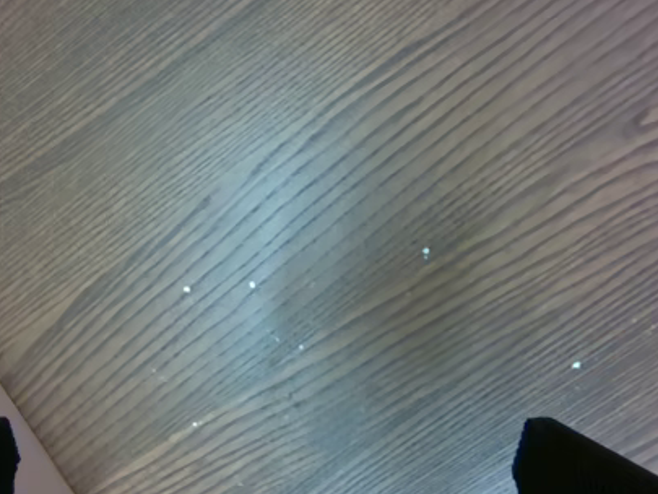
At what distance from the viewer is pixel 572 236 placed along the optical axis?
0.350 metres

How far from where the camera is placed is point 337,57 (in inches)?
13.62

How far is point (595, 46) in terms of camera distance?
34.6cm

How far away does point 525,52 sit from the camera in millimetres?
346

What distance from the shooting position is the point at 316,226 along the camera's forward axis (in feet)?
1.145

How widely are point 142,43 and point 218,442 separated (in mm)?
278

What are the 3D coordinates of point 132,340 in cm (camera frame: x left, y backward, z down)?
(13.7, -35.1, 6.5)

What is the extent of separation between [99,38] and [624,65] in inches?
13.22

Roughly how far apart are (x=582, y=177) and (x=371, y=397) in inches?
7.50

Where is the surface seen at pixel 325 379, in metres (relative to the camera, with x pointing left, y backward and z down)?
(0.003, -0.352, 0.088)

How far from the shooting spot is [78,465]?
35.4cm

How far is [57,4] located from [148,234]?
0.173 metres

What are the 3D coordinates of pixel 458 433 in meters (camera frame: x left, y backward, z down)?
(-0.083, -0.353, 0.121)

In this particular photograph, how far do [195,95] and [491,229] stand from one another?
0.693 feet

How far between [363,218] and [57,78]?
23.2 centimetres

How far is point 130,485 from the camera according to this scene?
1.162ft

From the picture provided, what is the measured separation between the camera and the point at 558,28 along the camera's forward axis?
0.346m

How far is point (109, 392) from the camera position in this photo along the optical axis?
35.2 cm
